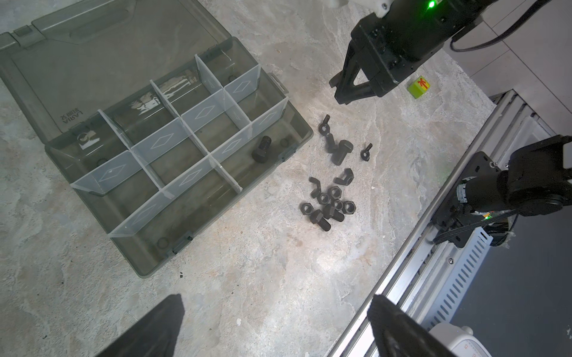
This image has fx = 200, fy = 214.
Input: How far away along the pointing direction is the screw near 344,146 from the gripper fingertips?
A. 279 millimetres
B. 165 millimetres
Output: A.
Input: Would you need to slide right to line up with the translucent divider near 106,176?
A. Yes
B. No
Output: B.
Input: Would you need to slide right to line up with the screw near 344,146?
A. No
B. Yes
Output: B.
